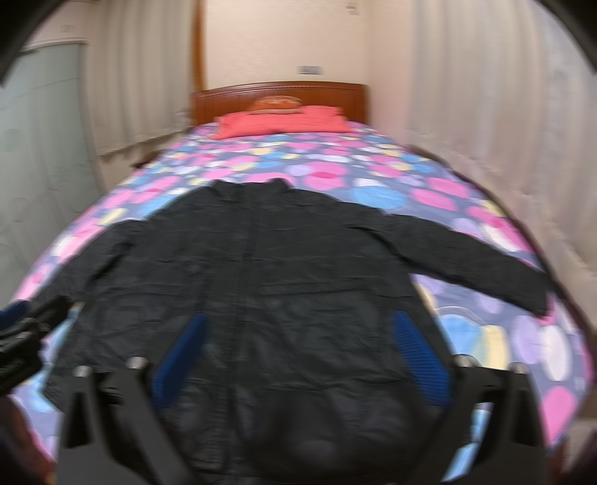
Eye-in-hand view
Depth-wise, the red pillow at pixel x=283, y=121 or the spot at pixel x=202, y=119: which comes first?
the red pillow at pixel x=283, y=121
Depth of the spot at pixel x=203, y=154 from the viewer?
99 cm
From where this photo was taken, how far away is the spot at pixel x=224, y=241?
38 cm
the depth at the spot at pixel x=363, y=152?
91 cm
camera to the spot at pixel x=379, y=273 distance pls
30 cm
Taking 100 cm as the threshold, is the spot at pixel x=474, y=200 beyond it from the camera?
no
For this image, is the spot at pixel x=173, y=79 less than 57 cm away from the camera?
no
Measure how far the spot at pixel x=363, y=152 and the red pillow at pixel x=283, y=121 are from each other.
67 cm
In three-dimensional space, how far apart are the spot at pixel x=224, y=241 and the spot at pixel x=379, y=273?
26 cm
